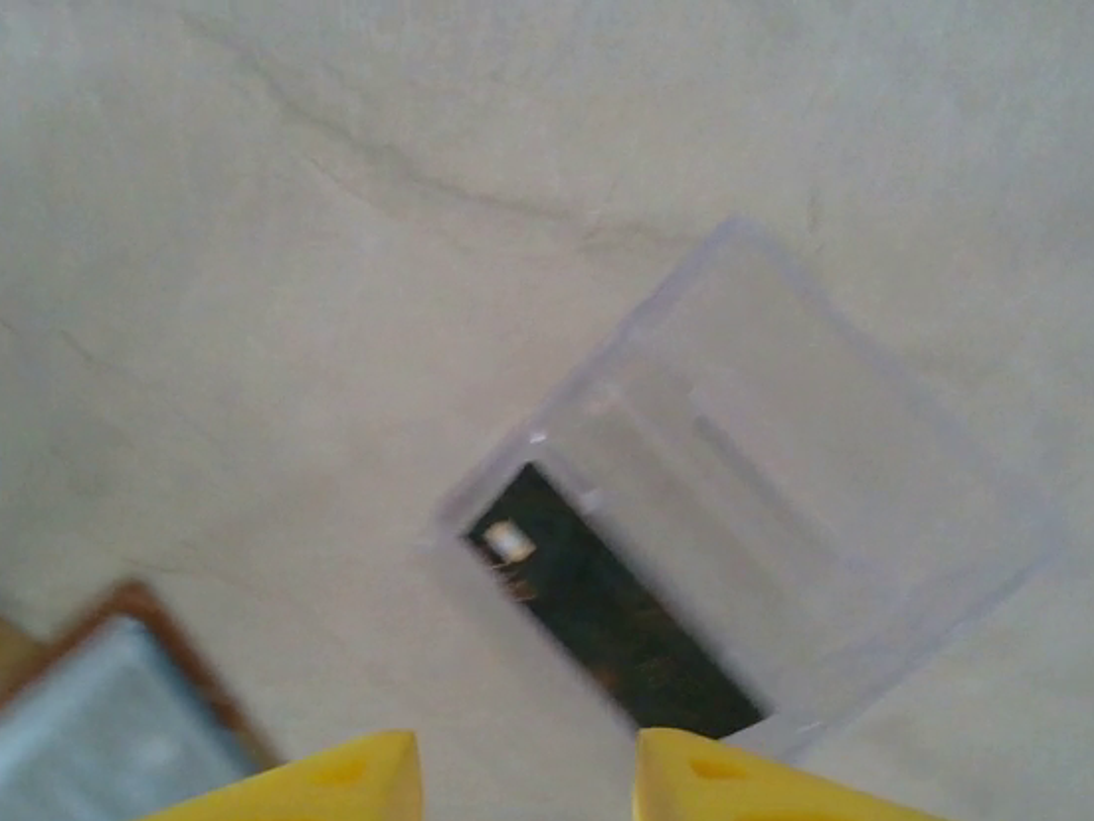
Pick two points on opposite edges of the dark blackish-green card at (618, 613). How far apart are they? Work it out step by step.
Physical size: about 2.8 cm
Edges: (573, 658), (647, 587)
Size in pixels = sqrt((647 - 573)^2 + (658 - 587)^2) = 103 px
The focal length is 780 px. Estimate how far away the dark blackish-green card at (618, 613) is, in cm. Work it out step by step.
Depth = focal length * physical size / size in pixels = 780 * 2.8 / 103 = 21.2 cm
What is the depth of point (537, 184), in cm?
24.2
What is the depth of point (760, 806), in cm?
7.0
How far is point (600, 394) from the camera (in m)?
0.24
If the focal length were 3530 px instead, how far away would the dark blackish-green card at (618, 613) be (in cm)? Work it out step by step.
Depth = focal length * physical size / size in pixels = 3530 * 2.8 / 103 = 96.0 cm
